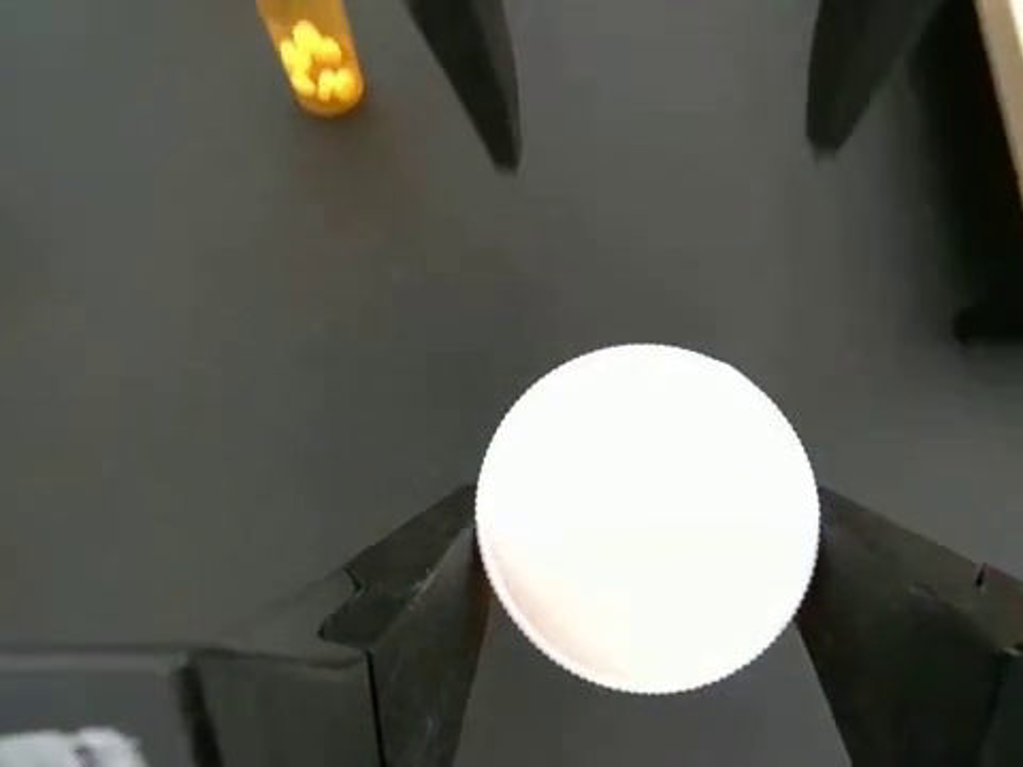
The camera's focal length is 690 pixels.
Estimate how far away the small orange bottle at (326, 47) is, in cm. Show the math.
Real size ≈ 2.2 cm
Edges: (282, 63), (353, 39)
Size in pixels = √((353 - 282)² + (63 - 39)²) = 75 px
Depth = focal length × real size / size in pixels = 690 × 2.2 / 75 = 20.2 cm
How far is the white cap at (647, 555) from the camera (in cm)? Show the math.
Real size ≈ 4.8 cm
Edges: (647, 346), (647, 693)
Size in pixels = 693 - 346 = 347 px
Depth = focal length × real size / size in pixels = 690 × 4.8 / 347 = 9.5 cm
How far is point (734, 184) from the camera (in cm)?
22.3
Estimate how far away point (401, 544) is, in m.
0.080
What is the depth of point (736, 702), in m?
0.178
